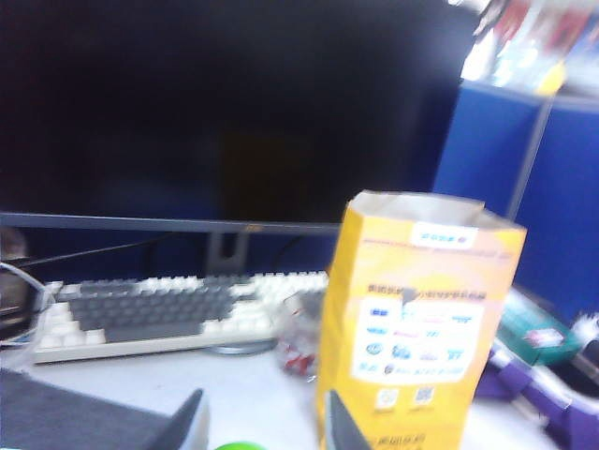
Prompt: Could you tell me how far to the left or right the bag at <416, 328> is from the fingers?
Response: Right 11.0 cm.

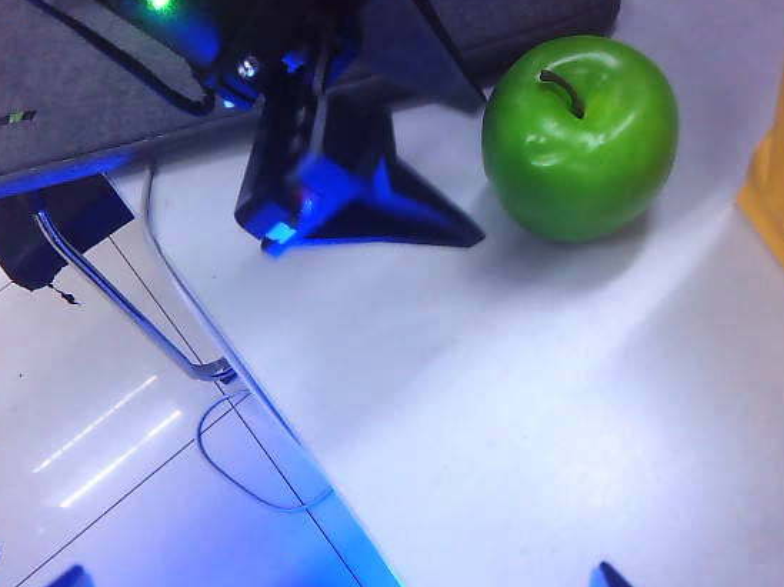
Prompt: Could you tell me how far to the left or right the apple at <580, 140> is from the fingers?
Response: Right 7.3 cm.

